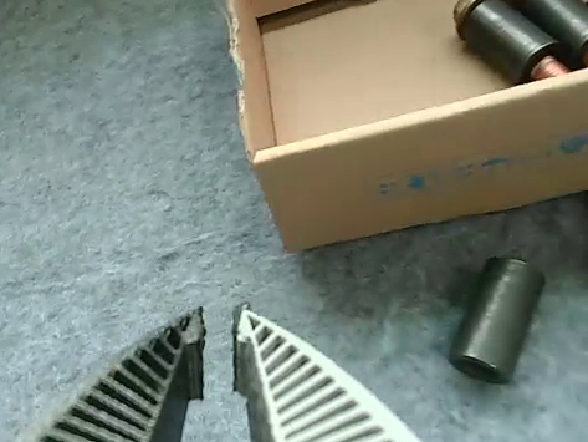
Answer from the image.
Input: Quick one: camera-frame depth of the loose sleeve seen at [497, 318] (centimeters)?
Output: 16.2 cm.
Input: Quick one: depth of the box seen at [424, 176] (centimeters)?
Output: 16.9 cm.
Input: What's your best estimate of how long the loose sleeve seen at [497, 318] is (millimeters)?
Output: 38 mm.
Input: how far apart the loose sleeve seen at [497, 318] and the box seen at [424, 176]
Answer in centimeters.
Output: 4.6 cm.
